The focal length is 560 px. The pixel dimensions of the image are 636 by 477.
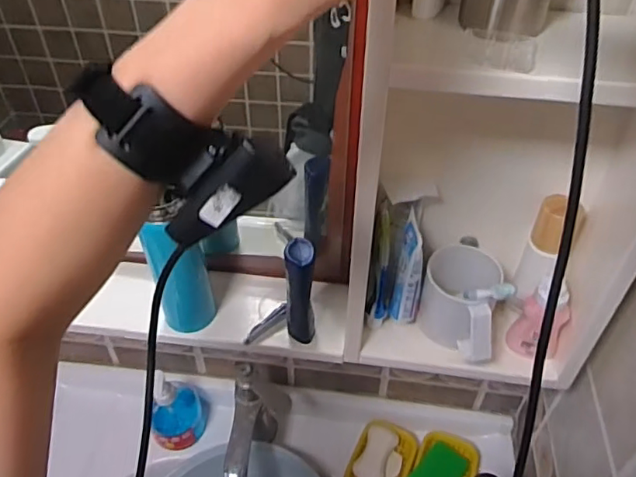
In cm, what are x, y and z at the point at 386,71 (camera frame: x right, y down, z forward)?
(4.9, -11.9, 40.1)

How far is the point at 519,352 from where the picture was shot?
640 mm

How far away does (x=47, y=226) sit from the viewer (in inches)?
9.97

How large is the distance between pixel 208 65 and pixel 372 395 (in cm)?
77.4

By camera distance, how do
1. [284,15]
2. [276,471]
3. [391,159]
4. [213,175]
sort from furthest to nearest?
[276,471], [391,159], [213,175], [284,15]

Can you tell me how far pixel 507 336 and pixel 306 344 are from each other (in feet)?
0.764

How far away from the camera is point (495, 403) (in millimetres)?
905

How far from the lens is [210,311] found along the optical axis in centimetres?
67.2

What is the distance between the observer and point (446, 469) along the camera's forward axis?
827 mm

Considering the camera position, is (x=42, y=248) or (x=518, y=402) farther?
(x=518, y=402)

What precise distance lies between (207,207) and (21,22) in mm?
2734

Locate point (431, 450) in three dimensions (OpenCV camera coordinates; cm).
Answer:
(17.1, 32.1, 85.1)

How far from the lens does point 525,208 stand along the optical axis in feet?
2.069

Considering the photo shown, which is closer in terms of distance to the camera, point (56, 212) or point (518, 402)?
point (56, 212)

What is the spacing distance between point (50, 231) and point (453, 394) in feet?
2.530

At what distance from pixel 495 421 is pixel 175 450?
52.2cm

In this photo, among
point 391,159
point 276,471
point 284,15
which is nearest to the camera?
point 284,15

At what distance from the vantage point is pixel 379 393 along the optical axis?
3.033ft

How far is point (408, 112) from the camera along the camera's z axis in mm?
574

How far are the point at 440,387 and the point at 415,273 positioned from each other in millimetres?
388

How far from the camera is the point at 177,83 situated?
243mm

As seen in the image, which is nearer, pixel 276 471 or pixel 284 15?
pixel 284 15

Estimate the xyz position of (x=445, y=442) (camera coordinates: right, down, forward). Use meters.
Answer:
(0.200, 0.320, 0.886)
